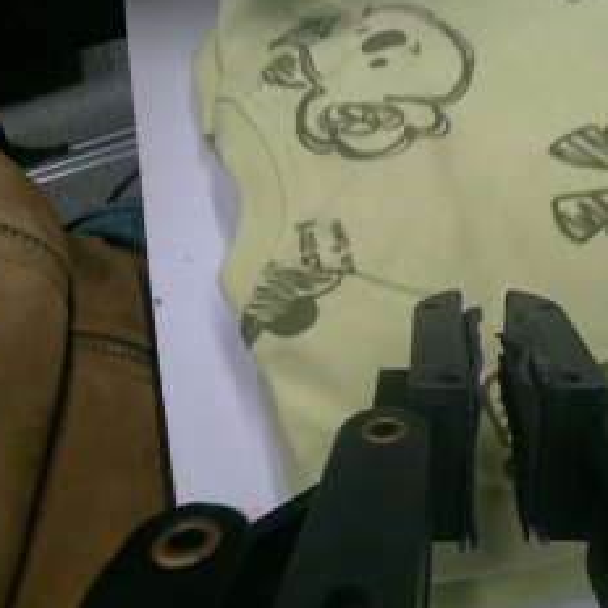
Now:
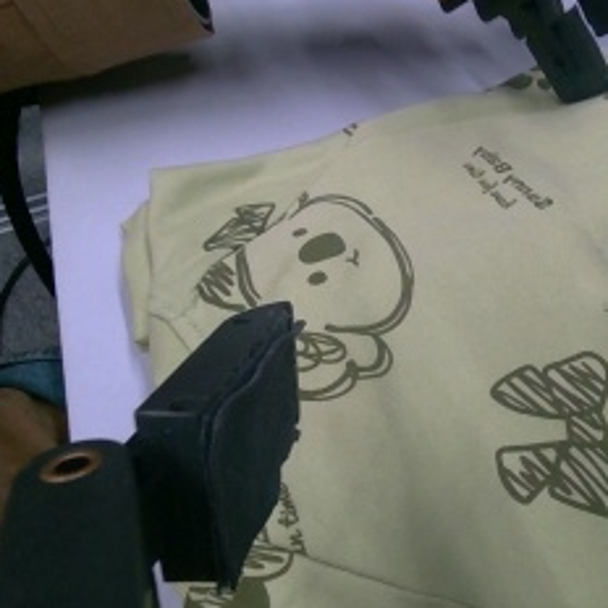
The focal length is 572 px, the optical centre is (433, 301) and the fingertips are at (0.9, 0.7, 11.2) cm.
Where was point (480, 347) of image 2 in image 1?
[541, 112]
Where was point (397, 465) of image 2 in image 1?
[449, 206]
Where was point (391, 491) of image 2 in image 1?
[443, 226]
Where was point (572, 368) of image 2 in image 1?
out of view
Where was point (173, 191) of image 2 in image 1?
[240, 6]
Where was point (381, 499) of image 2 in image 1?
[432, 232]
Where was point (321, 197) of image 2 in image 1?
[384, 6]
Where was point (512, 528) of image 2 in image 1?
[566, 262]
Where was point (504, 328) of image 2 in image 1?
[566, 97]
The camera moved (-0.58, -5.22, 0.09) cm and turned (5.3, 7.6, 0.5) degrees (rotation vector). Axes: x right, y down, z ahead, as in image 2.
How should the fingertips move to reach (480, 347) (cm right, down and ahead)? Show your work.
Match in image 1: (541, 112)
Lens distortion: small
Without the rotation = (541, 112) rotated by (-5.3, -7.6, -0.5) degrees = (461, 171)
Parallax in y = 171 - 347 = -176 px
Pixels from centre = 171 - 301 = -130 px
Depth = (focal length * move down - pixels from centre * move ahead) / parallax = (572 * (-5.22) - (-130) * 0.09) / (-176) = (-2985.84 - (-11.7)) / (-176) = -2974.14 / (-176) = 16.9 cm
Right of the camera = (x - centre x) * depth / focal length = (480 - 433) * 16.9 / 572 = 1.4 cm
Down from the camera = (y - centre y) * depth / focal length = (347 - 301) * 16.9 / 572 = 1.4 cm
From the fingertips = (right, down, depth) - fingertips = (1.4, 1.4, 16.9) - (0.9, 0.7, 11.2) = (0.5, 0.7, 5.7) cm
Between the fingers? no
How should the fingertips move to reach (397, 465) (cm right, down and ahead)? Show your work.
Match in image 1: (449, 206)
Lens distortion: small
Without the rotation = (449, 206) rotated by (-5.3, -7.6, -0.5) degrees = (372, 260)
Parallax in y = 260 - 465 = -205 px
Pixels from centre = 260 - 301 = -41 px
Depth = (focal length * move down - pixels from centre * move ahead) / parallax = (572 * (-5.22) - (-41) * 0.09) / (-205) = (-2985.84 - (-3.69)) / (-205) = -2982.15 / (-205) = 14.5 cm
Right of the camera = (x - centre x) * depth / focal length = (397 - 433) * 14.5 / 572 = -0.9 cm
Down from the camera = (y - centre y) * depth / focal length = (465 - 301) * 14.5 / 572 = 4.2 cm
From the fingertips = (right, down, depth) - fingertips = (-0.9, 4.2, 14.5) - (0.9, 0.7, 11.2) = (-1.8, 3.5, 3.3) cm
Between the fingers? no
